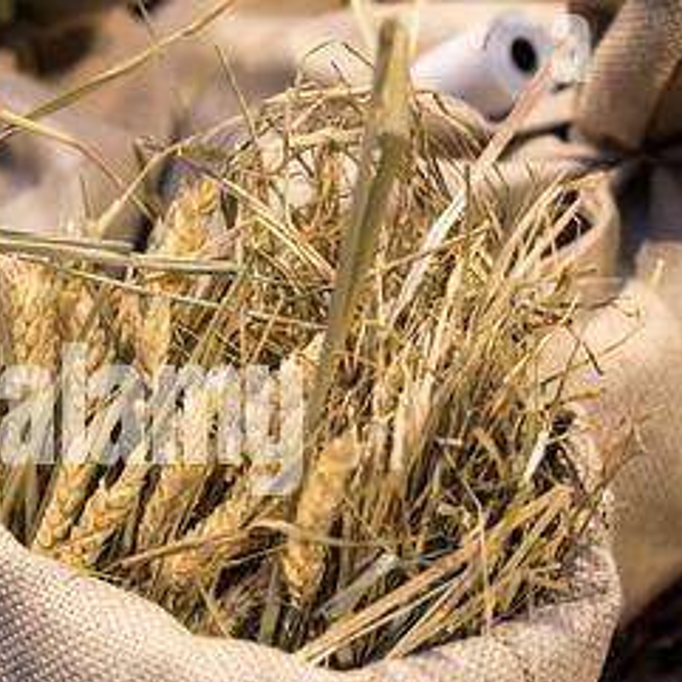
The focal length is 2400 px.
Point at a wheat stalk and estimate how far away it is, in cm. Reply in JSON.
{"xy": [157, 304], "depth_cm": 101.0}
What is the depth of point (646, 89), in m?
1.143
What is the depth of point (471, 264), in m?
1.010
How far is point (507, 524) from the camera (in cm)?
95.8
